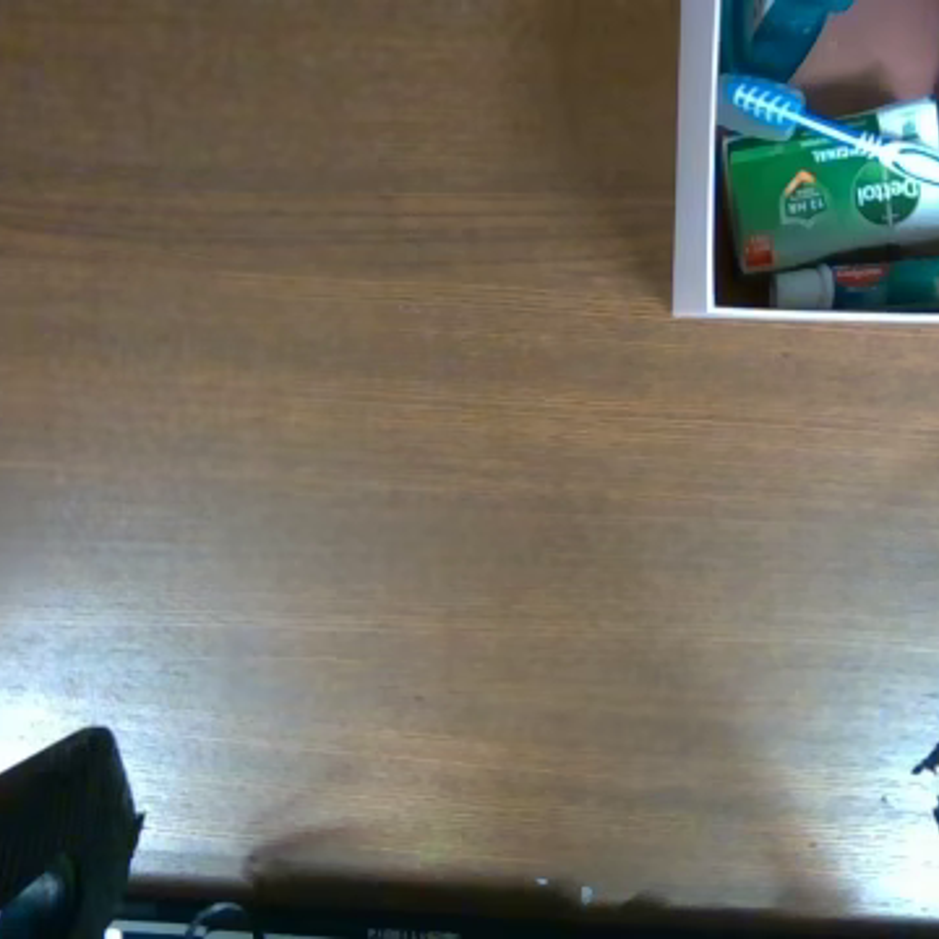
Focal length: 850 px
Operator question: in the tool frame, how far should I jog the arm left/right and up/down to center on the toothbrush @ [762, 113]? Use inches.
3.3 to the right; 2.1 up
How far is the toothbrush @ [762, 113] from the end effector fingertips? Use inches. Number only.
11.8
